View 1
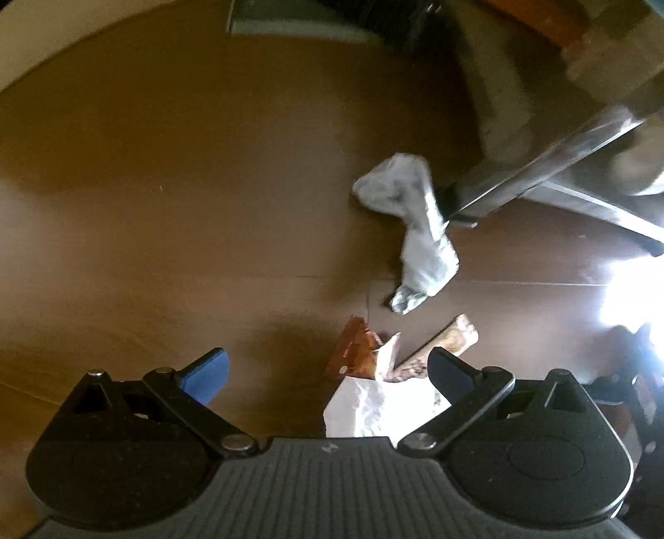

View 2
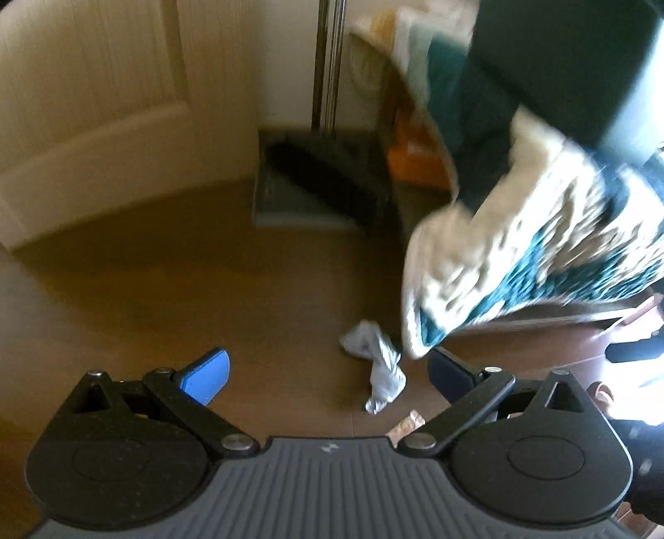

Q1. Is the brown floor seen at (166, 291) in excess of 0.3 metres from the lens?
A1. Yes

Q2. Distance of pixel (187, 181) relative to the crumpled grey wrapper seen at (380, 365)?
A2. I get 0.536 metres.

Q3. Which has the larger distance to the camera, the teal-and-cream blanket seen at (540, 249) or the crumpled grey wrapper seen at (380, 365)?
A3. The crumpled grey wrapper is farther.

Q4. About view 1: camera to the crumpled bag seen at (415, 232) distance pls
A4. Looks like 0.247 metres.

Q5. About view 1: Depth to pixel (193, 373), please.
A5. The depth is 0.101 metres.

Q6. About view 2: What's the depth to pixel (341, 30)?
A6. Approximately 0.415 metres.

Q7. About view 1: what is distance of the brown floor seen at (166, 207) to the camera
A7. Close to 0.255 metres.

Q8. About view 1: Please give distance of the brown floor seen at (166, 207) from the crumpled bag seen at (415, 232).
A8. About 0.223 metres.

